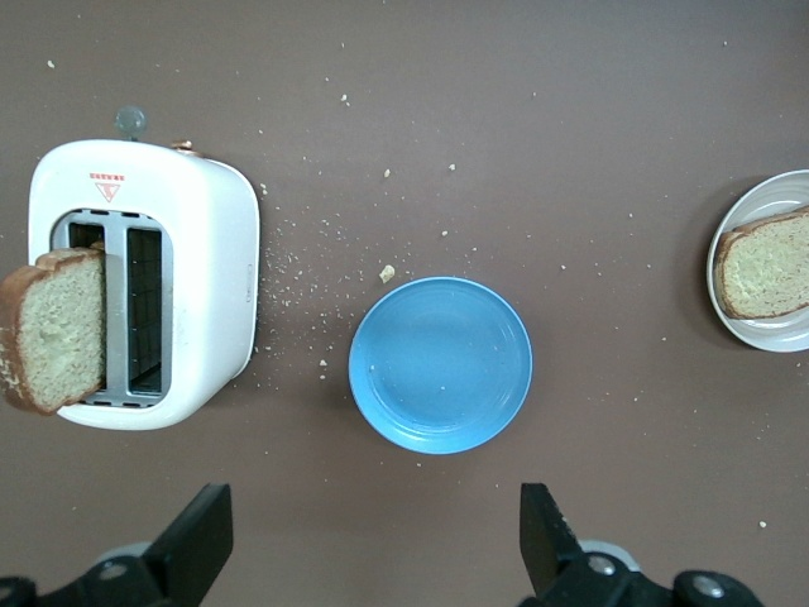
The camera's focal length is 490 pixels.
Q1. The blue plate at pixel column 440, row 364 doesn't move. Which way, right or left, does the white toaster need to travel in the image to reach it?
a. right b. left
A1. a.

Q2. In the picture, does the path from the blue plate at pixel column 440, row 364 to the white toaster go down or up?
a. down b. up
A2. b.

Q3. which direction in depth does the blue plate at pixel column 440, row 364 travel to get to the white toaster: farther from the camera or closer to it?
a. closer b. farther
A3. a.

